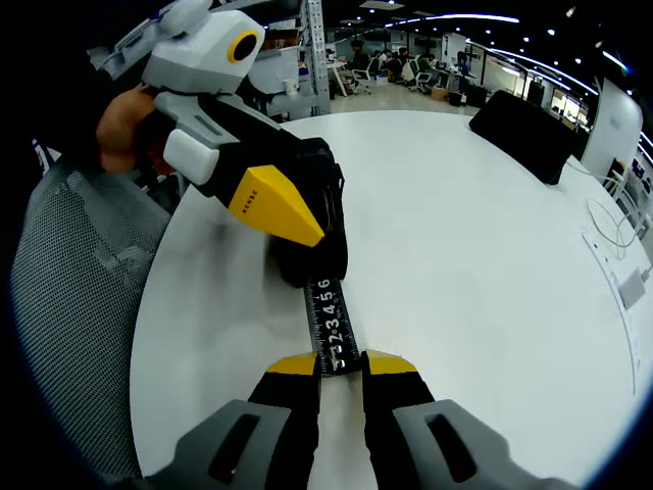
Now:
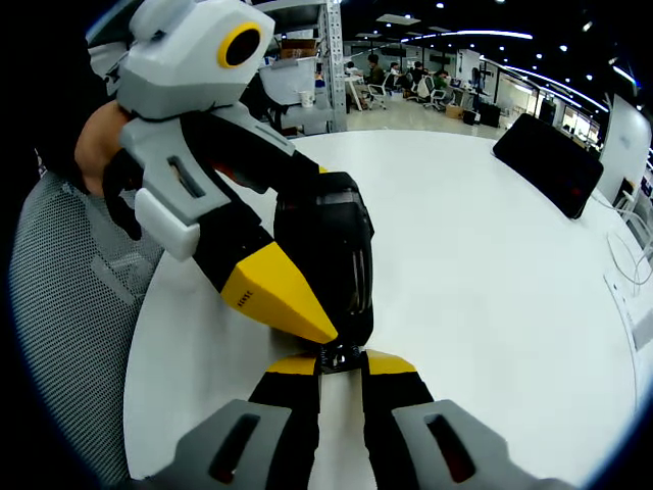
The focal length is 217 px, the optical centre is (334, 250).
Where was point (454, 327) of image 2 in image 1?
[427, 266]
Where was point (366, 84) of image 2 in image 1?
[350, 69]
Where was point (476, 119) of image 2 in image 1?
[463, 101]
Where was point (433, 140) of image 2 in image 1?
[411, 118]
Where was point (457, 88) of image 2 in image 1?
[443, 70]
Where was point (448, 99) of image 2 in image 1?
[433, 82]
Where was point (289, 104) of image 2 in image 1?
[274, 93]
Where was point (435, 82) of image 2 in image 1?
[420, 65]
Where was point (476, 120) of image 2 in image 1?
[463, 102]
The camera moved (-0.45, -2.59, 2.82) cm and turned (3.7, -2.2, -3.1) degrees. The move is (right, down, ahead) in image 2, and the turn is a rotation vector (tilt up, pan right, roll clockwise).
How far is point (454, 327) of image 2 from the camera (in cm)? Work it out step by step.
Match in image 1: (427, 266)
Lens distortion: too large to triangulate
Depth by eye ≈ 12.4 cm
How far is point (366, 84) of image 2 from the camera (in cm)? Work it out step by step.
Match in image 1: (350, 69)
Lens distortion: too large to triangulate
Depth by eye ≈ 355.2 cm
